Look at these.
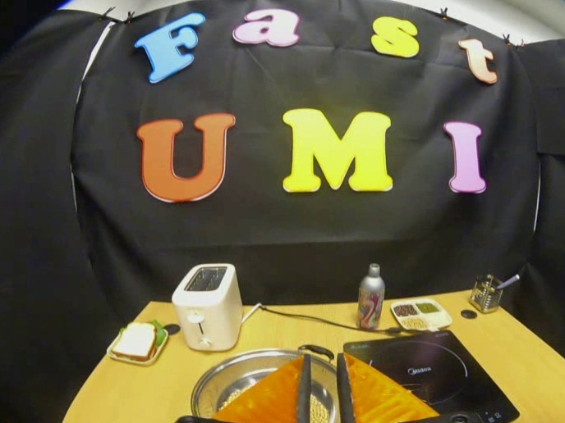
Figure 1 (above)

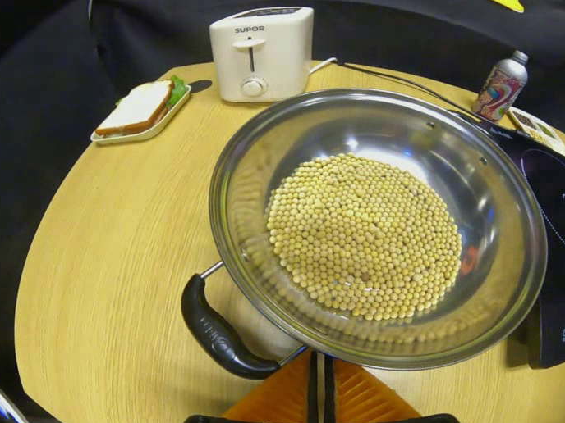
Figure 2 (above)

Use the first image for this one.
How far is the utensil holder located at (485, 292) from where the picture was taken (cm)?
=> 52.9 centimetres.
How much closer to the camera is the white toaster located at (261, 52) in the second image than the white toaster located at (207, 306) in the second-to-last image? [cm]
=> 20.8 centimetres.
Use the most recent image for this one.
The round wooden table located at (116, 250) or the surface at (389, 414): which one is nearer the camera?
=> The surface at (389, 414).
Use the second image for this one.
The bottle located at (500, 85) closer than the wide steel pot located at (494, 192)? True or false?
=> False.
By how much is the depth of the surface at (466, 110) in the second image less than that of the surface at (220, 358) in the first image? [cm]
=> 11.4 centimetres.
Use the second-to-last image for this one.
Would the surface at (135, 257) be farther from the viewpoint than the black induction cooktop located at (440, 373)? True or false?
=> True.
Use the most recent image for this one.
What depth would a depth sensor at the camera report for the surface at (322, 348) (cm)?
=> 10.5 centimetres.
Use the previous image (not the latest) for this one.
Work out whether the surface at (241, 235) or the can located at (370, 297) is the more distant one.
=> The surface at (241, 235).
